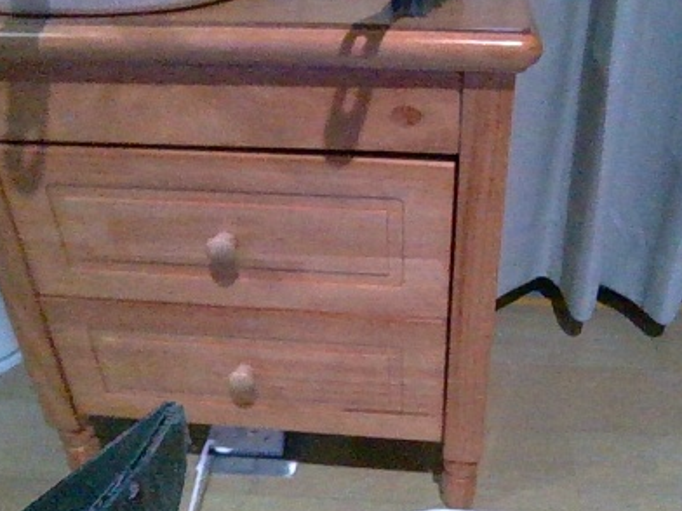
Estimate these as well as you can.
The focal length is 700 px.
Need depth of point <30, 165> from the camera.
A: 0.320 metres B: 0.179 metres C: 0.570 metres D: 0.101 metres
C
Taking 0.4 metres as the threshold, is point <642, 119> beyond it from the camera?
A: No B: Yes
B
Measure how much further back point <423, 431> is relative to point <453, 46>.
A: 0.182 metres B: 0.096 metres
A
